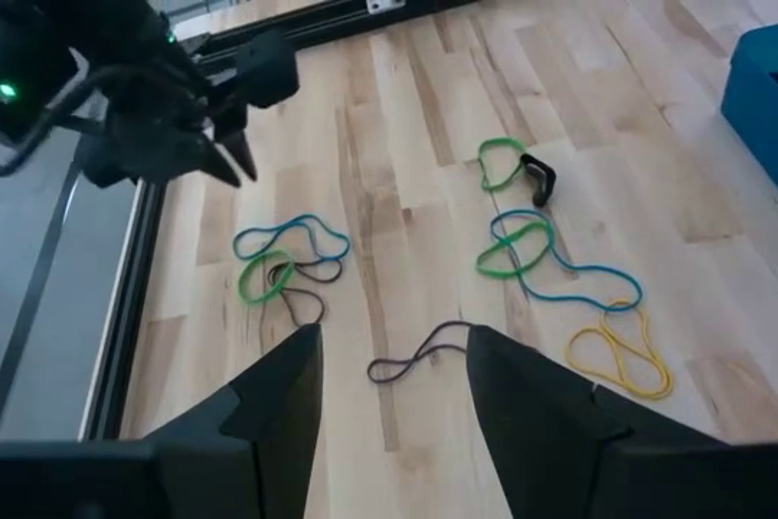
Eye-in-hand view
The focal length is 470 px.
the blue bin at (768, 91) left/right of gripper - Right
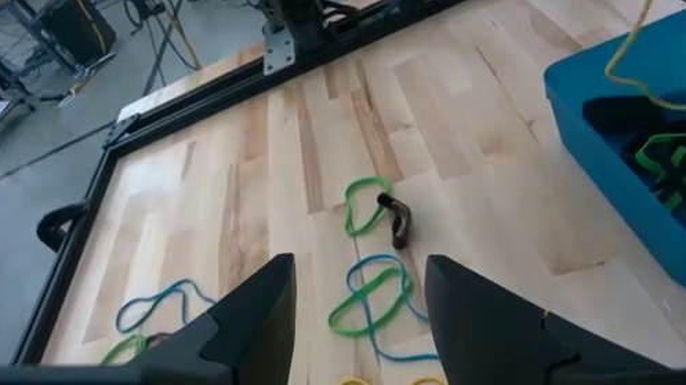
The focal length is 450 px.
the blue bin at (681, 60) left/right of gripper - Right
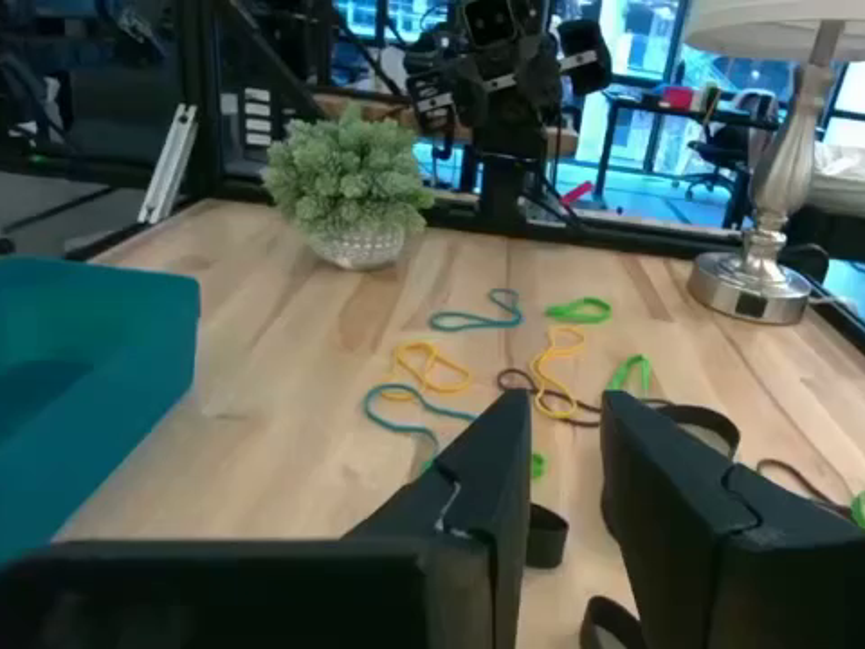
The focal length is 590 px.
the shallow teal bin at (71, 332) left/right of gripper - Left
